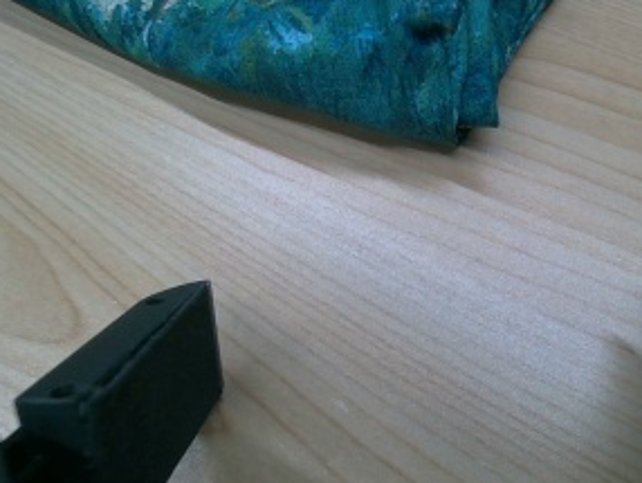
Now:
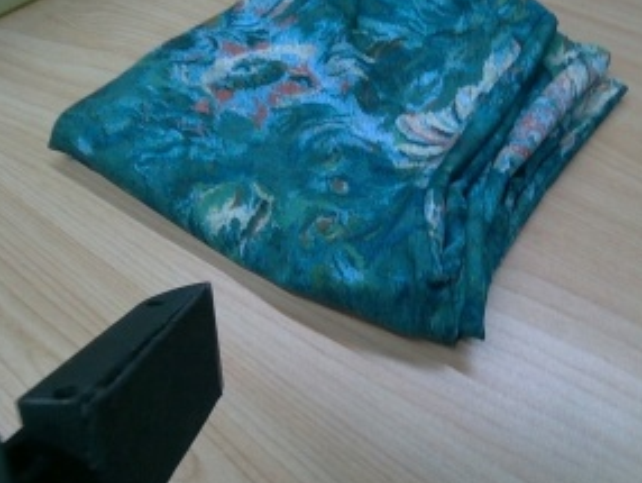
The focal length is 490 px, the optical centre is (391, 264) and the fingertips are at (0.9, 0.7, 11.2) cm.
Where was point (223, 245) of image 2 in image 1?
[121, 36]
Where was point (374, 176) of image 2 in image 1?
out of view
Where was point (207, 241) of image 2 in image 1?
[100, 34]
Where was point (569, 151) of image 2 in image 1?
out of view
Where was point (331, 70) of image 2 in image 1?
out of view
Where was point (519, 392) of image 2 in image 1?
[556, 208]
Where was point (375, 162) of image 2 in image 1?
out of view
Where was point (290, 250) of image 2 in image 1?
[214, 33]
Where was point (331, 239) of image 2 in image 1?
[268, 5]
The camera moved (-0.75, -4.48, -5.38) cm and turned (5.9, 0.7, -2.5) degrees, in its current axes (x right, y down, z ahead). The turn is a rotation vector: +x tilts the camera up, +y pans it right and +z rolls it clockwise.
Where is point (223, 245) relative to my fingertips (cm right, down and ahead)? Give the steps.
Same point in image 1: (121, 36)
Lens distortion: small
Without the rotation = (121, 36) rotated by (-5.9, -0.7, 2.5) degrees = (134, 82)
Disparity in y = 82 - 245 = -163 px
Pixels from centre = 82 - 264 = -182 px
Depth = (focal length × move down - pixels from centre × move ahead) / disparity = (490 × (-4.48) - (-182) × (-5.38)) / (-163) = (-2195.2 - 979.16) / (-163) = -3174.36 / (-163) = 19.5 cm
Right of the camera = (x - centre x) × depth / focal length = (223 - 391) × 19.5 / 490 = -6.7 cm
Down from the camera = (y - centre y) × depth / focal length = (245 - 264) × 19.5 / 490 = -0.8 cm
Offset = (right, down, depth) - fingertips = (-6.7, -0.8, 19.5) - (0.9, 0.7, 11.2) = (-7.6, -1.5, 8.3) cm
Is that point where the fingertips would close? no
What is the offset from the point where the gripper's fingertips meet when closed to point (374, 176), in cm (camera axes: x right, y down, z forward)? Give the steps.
Same point in image 1: out of view, so can't triangulate
Depth by eye ≈ 21.3 cm
Right of the camera = (x - centre x) × depth / focal length = (374 - 391) × 21.3 / 490 = -0.7 cm
Down from the camera = (y - centre y) × depth / focal length = (176 - 264) × 21.3 / 490 = -3.8 cm
Offset = (right, down, depth) - fingertips = (-0.7, -3.8, 21.3) - (0.9, 0.7, 11.2) = (-1.6, -4.5, 10.1) cm
Is that point where the fingertips would close? no
